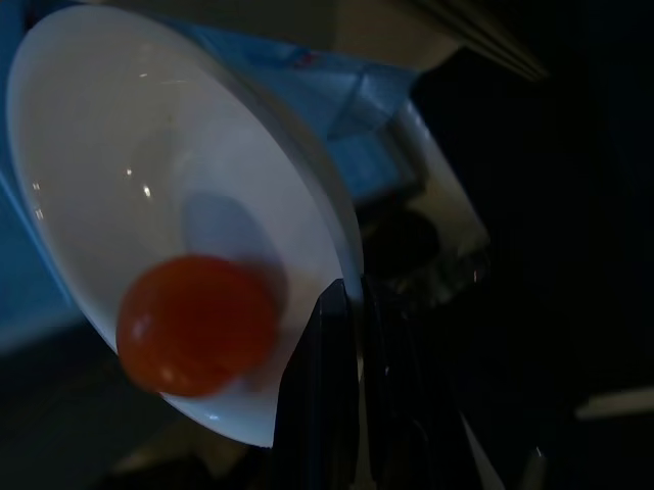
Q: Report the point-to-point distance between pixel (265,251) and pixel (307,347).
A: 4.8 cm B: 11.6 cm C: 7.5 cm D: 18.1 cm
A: C
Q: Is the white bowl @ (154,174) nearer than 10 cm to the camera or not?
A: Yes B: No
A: B
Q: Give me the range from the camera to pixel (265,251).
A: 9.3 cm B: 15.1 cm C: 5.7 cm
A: B
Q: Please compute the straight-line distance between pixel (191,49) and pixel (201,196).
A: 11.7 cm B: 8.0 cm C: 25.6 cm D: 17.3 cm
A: B
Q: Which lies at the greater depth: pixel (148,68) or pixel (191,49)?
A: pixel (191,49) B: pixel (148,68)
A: B
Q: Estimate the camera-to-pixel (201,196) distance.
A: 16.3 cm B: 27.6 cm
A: A
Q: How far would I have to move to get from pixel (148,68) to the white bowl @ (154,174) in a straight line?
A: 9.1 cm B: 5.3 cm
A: B
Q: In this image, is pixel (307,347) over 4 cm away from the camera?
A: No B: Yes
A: B
